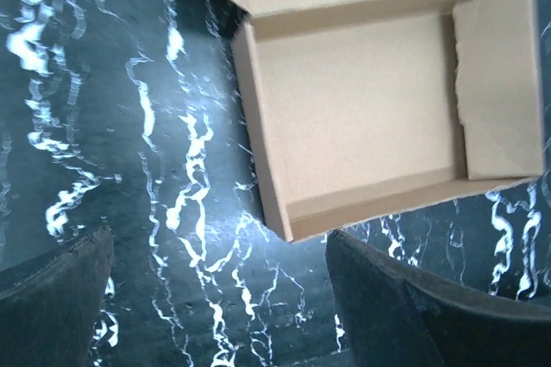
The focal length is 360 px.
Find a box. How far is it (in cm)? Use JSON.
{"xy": [388, 73], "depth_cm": 36.7}
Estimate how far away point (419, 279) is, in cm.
8.9
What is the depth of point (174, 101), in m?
0.336
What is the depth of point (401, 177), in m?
0.383
